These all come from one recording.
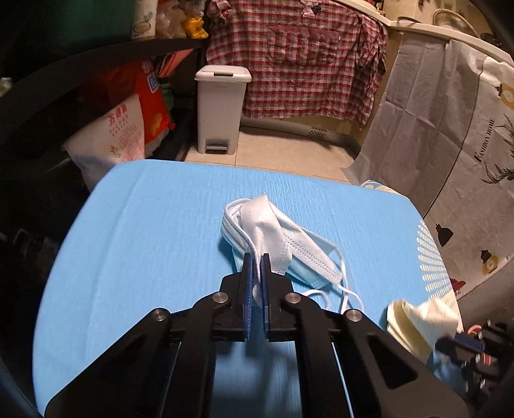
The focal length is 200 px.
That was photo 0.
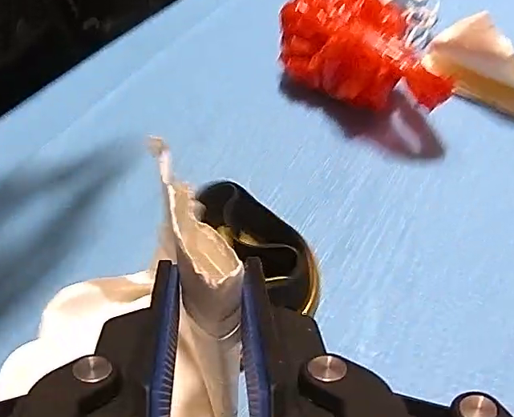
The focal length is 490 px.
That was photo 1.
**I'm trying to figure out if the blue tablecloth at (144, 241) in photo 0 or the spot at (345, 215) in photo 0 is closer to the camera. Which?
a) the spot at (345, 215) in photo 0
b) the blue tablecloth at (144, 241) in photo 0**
b)

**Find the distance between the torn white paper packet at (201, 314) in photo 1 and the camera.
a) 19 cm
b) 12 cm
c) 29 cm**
b)

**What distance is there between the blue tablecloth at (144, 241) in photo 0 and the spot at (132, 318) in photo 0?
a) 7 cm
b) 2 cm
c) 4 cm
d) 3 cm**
a)

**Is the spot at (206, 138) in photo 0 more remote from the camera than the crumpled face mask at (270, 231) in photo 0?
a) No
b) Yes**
b)

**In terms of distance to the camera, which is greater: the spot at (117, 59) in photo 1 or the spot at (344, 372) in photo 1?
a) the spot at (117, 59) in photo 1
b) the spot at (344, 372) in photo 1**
a)

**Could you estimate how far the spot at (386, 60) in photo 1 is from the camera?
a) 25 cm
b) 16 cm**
a)

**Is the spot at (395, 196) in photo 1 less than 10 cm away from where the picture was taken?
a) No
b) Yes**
a)

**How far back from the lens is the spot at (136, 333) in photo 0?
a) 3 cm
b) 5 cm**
b)

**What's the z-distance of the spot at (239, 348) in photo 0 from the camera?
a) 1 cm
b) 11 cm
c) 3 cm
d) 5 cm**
b)

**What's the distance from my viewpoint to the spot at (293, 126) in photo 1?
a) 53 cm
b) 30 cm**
b)

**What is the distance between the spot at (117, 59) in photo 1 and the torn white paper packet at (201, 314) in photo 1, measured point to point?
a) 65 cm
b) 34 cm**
b)

